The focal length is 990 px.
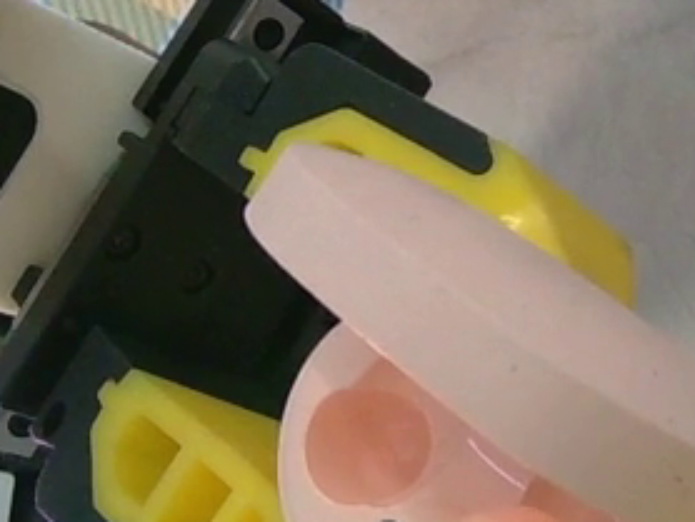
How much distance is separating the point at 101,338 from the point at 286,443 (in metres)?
0.044

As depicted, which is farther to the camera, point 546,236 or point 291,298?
point 291,298

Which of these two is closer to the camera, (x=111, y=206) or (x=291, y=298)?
(x=111, y=206)

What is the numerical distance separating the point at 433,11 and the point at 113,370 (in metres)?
0.508

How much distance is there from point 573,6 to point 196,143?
411 millimetres

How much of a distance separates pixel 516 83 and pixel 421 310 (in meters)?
0.476

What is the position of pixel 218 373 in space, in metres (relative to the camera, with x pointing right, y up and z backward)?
(-0.021, -0.019, -0.173)

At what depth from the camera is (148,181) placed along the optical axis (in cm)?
16.2

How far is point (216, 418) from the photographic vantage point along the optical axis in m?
0.148

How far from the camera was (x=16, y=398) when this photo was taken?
16.5 centimetres

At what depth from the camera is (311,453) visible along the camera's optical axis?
4.88 inches

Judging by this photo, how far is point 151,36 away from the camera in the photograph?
2.409 feet

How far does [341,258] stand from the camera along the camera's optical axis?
85 millimetres

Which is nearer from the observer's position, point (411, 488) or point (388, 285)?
point (388, 285)

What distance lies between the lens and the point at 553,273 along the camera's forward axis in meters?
0.090

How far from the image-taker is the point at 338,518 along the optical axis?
120mm

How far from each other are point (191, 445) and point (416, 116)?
56 millimetres

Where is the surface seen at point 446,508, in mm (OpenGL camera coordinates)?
(11, -28, -111)

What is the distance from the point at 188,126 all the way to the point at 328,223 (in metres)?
0.075

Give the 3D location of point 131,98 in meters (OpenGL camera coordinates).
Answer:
(-0.037, 0.028, -0.175)

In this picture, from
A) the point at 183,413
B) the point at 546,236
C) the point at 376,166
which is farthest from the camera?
the point at 183,413

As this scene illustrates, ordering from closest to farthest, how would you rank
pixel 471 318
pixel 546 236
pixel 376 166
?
pixel 471 318, pixel 376 166, pixel 546 236

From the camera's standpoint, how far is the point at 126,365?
15.1cm
